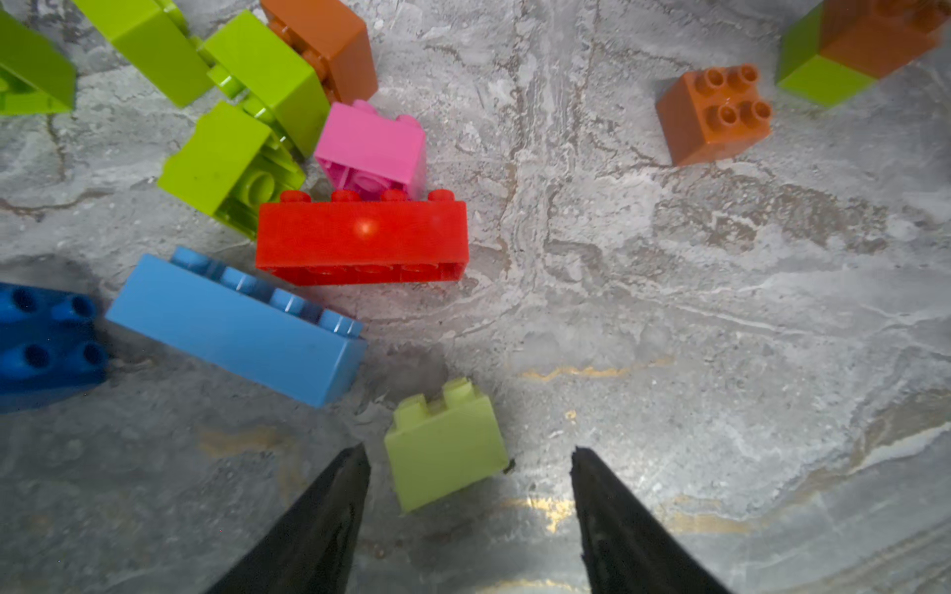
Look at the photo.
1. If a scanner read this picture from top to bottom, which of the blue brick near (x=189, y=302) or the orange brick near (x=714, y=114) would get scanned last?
the blue brick
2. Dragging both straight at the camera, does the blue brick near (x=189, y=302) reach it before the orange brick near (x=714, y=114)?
yes
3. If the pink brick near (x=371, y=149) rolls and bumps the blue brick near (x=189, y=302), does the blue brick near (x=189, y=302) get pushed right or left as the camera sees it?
left
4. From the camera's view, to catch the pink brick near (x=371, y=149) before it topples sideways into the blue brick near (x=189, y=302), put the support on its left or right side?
left
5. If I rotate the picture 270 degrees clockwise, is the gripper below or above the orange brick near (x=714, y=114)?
below
